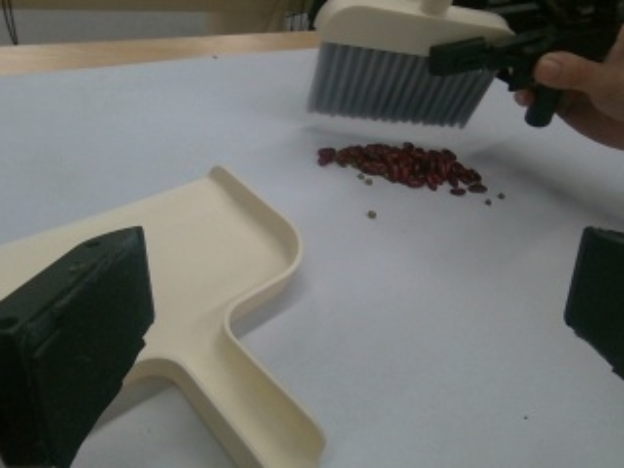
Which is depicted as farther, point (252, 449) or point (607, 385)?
point (607, 385)

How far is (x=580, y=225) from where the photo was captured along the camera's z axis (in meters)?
0.359

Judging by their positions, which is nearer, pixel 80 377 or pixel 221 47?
pixel 80 377

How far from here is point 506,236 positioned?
31.9 centimetres

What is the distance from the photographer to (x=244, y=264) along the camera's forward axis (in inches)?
9.22

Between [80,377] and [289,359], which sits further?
[289,359]

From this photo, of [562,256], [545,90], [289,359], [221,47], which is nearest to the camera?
[289,359]

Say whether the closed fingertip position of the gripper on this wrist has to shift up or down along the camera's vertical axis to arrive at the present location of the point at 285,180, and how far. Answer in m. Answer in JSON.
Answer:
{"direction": "up", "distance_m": 0.041}

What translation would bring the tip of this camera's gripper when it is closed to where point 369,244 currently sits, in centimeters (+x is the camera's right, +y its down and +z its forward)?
(2.7, 0.5, 16.4)

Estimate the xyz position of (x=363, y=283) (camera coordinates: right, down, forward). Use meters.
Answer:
(0.030, 0.029, 0.248)

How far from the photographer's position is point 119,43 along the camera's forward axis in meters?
0.461

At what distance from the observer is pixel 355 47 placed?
0.307 m

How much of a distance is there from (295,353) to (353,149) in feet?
0.677

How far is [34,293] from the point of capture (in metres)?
0.061

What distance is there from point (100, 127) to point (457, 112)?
285mm

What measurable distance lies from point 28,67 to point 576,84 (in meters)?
0.451

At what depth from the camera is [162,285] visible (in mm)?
212

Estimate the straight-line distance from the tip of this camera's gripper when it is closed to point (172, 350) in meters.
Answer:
0.115

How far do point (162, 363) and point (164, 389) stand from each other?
0.46 inches

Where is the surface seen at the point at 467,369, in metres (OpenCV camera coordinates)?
(0.081, 0.071, 0.220)

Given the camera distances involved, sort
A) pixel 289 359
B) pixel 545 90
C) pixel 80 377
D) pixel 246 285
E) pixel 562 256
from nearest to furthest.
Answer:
pixel 80 377
pixel 289 359
pixel 246 285
pixel 562 256
pixel 545 90

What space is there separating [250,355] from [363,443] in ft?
0.199

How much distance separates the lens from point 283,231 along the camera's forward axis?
0.242 metres

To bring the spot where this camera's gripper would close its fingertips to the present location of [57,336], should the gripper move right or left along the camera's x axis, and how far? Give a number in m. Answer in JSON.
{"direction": "left", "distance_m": 0.046}

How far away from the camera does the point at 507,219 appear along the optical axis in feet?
1.111

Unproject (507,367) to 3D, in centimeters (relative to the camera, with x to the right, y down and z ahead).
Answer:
(10.6, 7.2, 22.7)

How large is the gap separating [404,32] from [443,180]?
121 millimetres
